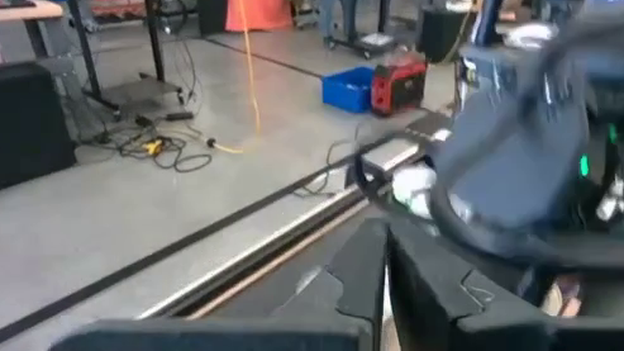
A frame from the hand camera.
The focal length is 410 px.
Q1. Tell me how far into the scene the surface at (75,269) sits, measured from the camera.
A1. 5.9 feet

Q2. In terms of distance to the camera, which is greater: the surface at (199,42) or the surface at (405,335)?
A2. The surface at (199,42)

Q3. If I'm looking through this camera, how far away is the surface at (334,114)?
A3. 10.5 feet

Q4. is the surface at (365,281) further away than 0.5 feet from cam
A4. No

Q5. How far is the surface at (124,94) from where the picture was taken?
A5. 10.8 feet

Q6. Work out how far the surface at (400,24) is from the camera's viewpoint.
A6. 16.2 feet

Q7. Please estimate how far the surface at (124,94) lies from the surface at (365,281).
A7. 11.8 feet

